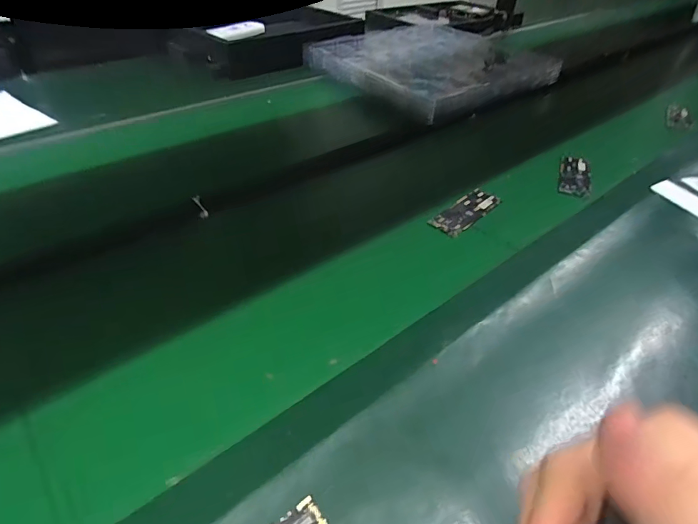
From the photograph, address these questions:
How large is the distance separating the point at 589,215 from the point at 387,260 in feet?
0.96

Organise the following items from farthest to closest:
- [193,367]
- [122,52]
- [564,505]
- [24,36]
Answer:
[122,52] → [24,36] → [193,367] → [564,505]

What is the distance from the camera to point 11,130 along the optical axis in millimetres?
715

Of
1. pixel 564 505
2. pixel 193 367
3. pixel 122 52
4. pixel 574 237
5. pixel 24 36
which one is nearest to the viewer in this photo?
pixel 564 505

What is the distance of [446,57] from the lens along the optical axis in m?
1.00

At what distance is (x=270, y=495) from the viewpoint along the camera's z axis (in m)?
0.30

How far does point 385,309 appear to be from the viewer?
0.50m

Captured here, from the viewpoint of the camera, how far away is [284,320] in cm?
51.4

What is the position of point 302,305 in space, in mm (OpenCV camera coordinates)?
(-55, 51, 516)

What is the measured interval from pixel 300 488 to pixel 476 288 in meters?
0.27

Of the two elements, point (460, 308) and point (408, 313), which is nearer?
point (460, 308)

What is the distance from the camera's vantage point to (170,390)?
1.515 ft

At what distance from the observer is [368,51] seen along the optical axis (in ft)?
3.33

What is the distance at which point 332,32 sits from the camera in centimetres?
106.8

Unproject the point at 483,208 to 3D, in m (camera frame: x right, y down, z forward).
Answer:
(0.187, -0.075, 0.602)

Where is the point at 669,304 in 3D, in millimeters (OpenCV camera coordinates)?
(354, 47, 479)

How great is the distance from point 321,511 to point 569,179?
593mm

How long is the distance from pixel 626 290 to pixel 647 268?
0.05 metres

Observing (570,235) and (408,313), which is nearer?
(408,313)

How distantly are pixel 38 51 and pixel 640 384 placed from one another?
1269 mm

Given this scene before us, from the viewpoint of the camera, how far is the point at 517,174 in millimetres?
701

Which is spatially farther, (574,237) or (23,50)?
(23,50)

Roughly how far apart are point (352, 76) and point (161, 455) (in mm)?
765
